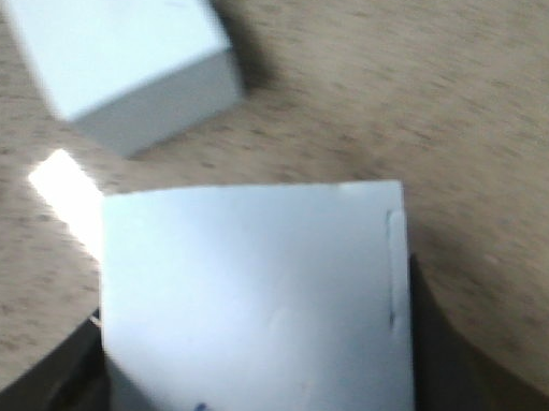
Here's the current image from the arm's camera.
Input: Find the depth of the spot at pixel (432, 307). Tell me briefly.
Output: Its depth is about 10.6 cm.
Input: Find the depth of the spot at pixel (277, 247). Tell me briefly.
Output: Its depth is about 10.3 cm.
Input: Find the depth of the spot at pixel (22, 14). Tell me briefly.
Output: Its depth is about 16.4 cm.
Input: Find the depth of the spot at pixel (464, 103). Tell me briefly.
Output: Its depth is about 22.2 cm.
